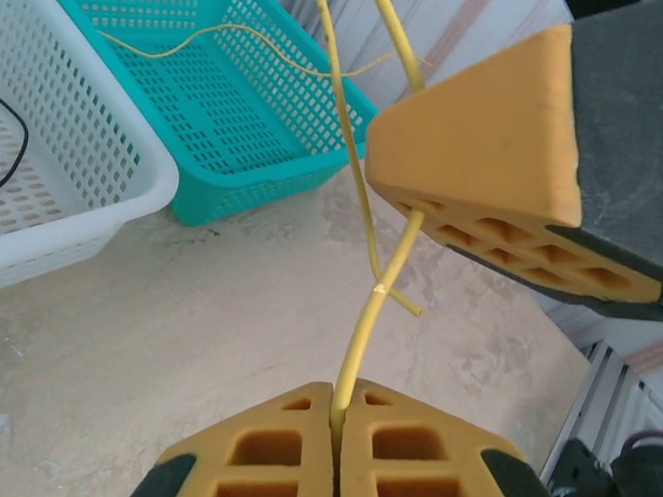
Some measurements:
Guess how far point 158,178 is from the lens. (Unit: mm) That's 293mm.
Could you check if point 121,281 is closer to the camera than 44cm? yep
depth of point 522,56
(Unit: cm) 7.4cm.
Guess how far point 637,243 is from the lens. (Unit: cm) The camera is 7.0cm from point 637,243.
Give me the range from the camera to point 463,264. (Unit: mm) Estimated at 585mm.
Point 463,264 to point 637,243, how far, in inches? Around 20.9in.
